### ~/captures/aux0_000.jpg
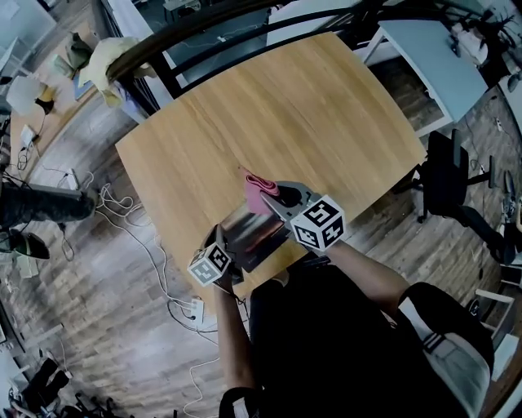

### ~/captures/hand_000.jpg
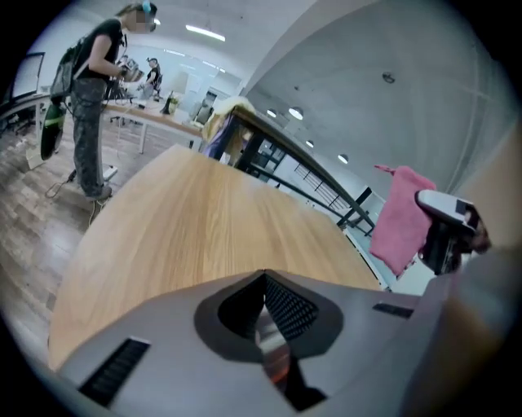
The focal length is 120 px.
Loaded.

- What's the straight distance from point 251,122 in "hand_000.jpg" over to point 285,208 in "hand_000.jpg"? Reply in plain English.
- From point 251,122 in "hand_000.jpg" to point 285,208 in "hand_000.jpg" it is 44.4 cm.
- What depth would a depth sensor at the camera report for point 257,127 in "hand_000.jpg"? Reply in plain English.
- The z-distance from the camera to point 257,127 in "hand_000.jpg" is 54.1 cm.
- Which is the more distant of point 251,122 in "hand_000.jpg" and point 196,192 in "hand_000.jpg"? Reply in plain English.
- As for point 251,122 in "hand_000.jpg" and point 196,192 in "hand_000.jpg", the farther away is point 251,122 in "hand_000.jpg".
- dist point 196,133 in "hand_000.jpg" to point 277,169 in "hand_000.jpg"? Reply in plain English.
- Straight-line distance, point 196,133 in "hand_000.jpg" to point 277,169 in "hand_000.jpg": 703.7 cm.
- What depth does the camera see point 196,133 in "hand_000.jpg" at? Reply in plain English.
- The camera is separated from point 196,133 in "hand_000.jpg" by 72.6 cm.
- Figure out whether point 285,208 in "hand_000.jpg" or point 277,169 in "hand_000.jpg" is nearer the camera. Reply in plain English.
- Weighing point 277,169 in "hand_000.jpg" against point 285,208 in "hand_000.jpg" for camera distance, the nearer is point 285,208 in "hand_000.jpg".
